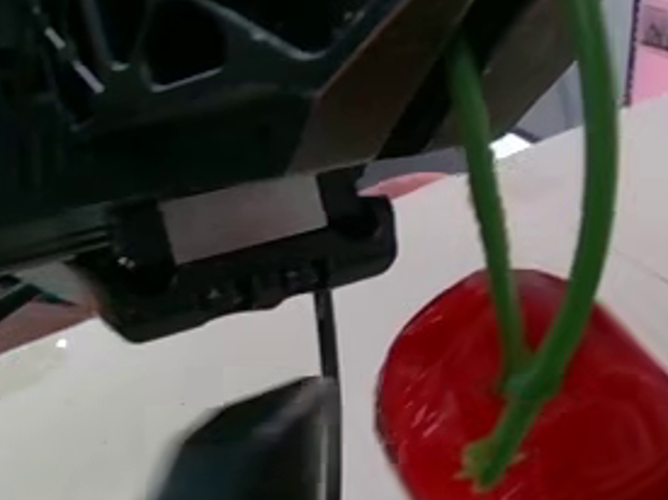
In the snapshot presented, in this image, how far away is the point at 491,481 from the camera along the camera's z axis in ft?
0.25

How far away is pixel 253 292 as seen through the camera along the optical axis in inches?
4.66

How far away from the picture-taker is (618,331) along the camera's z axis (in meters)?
0.08

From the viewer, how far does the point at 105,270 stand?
0.11 meters

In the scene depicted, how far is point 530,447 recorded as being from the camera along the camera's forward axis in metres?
0.08

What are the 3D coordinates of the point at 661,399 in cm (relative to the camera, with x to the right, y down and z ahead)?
(2.9, 1.3, 8.0)

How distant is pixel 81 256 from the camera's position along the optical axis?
110 millimetres

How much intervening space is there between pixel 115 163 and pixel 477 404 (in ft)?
0.15

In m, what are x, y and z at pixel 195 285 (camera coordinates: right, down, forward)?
(-0.016, 0.004, 0.115)

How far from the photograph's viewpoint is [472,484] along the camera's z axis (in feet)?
0.26

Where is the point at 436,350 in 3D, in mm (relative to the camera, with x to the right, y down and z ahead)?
(9, 9, 87)

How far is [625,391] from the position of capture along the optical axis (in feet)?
0.26

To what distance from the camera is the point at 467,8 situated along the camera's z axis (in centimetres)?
6.5
